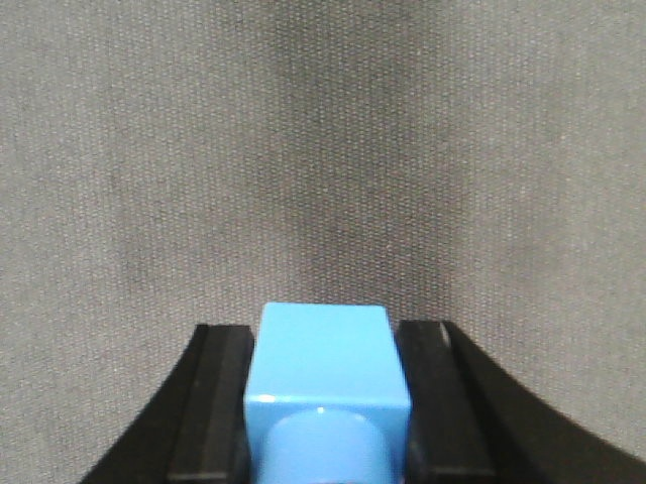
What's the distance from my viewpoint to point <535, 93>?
About 189 mm
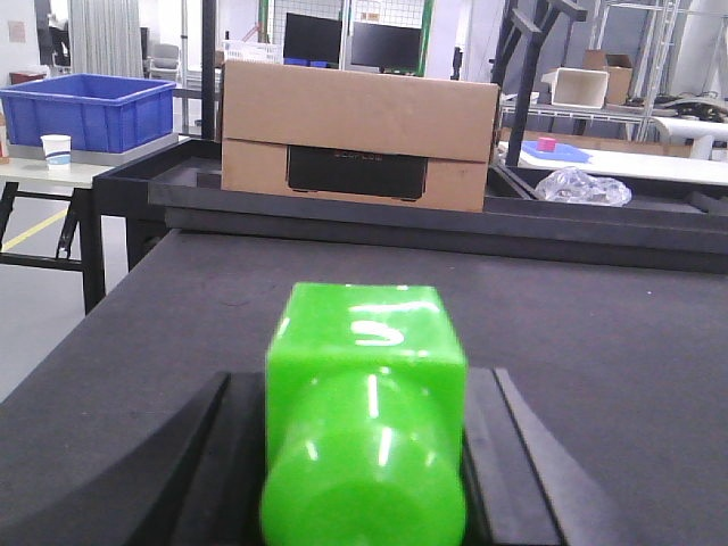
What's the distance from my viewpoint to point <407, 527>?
About 74 mm
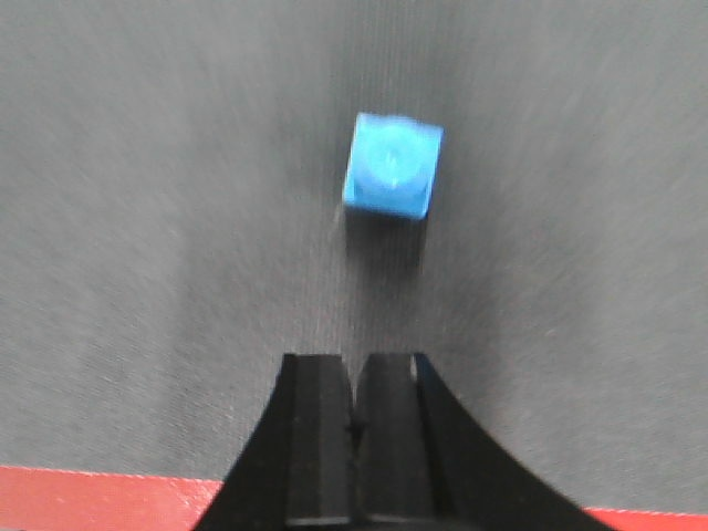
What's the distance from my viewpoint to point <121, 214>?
About 239 mm
